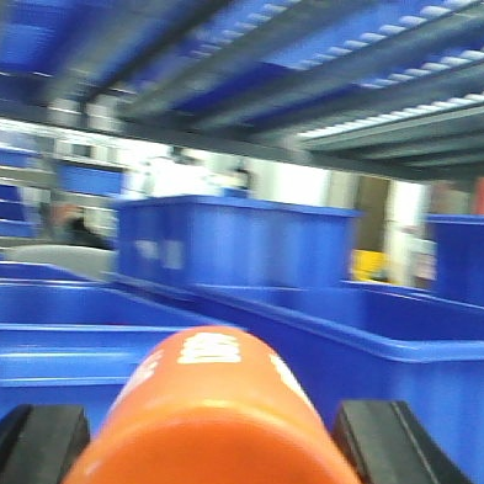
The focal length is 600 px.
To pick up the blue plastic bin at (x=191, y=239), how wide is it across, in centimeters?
About 14.9 centimetres, judging by the image.
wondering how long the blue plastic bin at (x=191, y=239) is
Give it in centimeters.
Looks like 47.4 centimetres.
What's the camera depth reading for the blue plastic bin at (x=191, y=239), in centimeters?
Its depth is about 99.6 centimetres.
